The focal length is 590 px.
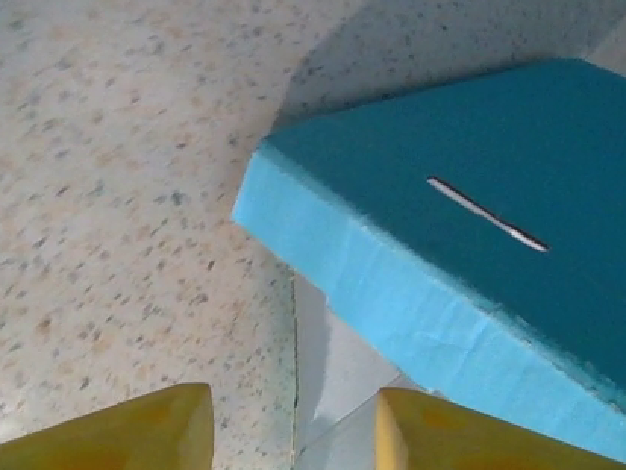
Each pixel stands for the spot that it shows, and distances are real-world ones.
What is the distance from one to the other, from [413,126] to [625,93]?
15.0 centimetres

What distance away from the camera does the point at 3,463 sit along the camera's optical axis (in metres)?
0.066

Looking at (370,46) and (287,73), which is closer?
(287,73)

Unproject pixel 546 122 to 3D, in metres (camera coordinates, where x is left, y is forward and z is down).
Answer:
(-0.094, 0.238, -0.046)

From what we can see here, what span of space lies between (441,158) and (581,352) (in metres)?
0.081

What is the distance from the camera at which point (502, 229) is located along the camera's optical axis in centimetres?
16.4

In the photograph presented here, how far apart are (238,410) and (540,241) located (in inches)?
5.17

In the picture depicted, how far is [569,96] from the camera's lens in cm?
27.3

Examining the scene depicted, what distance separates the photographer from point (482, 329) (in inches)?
5.50

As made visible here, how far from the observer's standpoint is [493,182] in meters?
0.185

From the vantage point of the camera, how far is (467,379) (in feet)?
0.479

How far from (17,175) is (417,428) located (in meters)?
0.114

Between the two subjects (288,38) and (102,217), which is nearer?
(102,217)

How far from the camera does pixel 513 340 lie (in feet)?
0.444

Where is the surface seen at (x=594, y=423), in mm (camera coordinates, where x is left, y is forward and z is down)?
(-59, 128, 39)

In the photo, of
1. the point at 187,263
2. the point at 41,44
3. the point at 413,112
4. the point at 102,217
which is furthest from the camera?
the point at 413,112

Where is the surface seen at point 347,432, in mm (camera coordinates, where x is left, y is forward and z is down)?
(-17, 301, 98)

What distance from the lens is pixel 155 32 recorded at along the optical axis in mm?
156

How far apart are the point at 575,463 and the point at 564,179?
0.145m

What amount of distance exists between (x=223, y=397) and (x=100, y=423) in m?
0.151

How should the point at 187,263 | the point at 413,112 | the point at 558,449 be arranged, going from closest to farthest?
1. the point at 558,449
2. the point at 187,263
3. the point at 413,112

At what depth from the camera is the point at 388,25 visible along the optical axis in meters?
0.230

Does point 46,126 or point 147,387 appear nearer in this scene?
point 46,126
